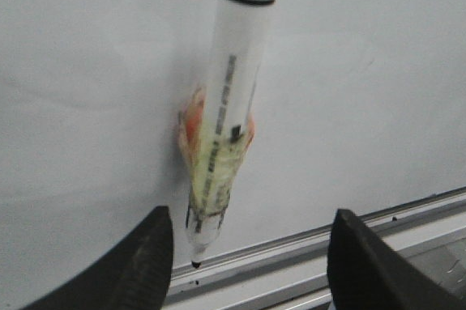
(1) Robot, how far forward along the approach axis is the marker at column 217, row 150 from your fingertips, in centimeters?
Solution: 2.9 centimeters
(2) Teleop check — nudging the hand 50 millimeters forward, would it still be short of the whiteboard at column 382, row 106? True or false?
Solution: true
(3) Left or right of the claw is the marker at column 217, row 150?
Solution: left
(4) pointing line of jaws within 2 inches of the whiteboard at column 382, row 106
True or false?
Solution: false
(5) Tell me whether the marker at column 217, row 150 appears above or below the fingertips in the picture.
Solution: above
